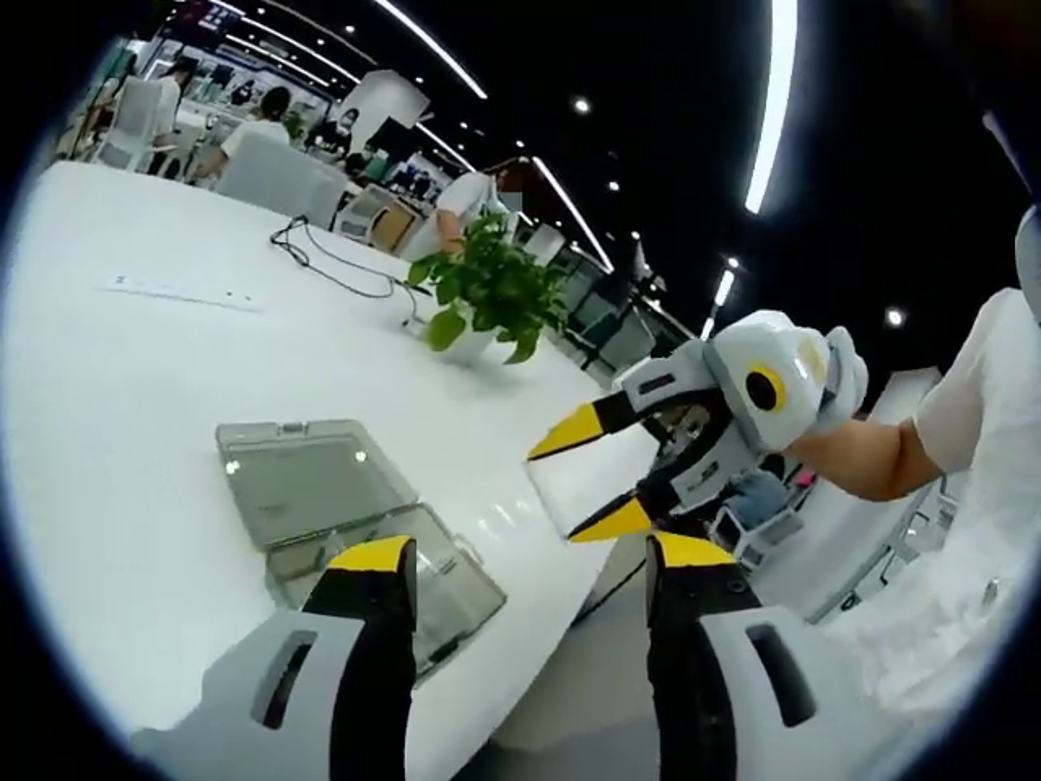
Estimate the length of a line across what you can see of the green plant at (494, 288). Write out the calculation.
True size: about 27.4 cm
Endpoints: (432, 348), (529, 256)
Size in pixels = sqrt((529 - 432)^2 + (348 - 256)^2) = 134 px
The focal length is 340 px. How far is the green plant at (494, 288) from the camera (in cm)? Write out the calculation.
Depth = focal length * true size / size in pixels = 340 * 27.4 / 134 = 69.5 cm
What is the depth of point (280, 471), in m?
0.218
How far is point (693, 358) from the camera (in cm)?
19.7
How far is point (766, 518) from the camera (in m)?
1.799
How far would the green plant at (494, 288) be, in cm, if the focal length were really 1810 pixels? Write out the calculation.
Depth = focal length * true size / size in pixels = 1810 * 27.4 / 134 = 370.1 cm
